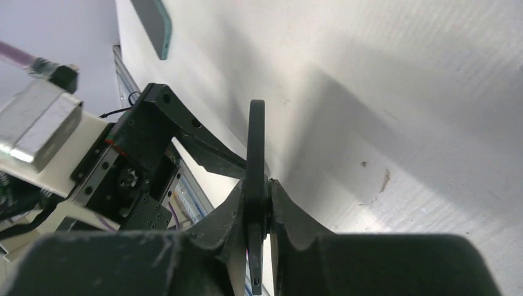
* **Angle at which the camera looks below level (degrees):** 34
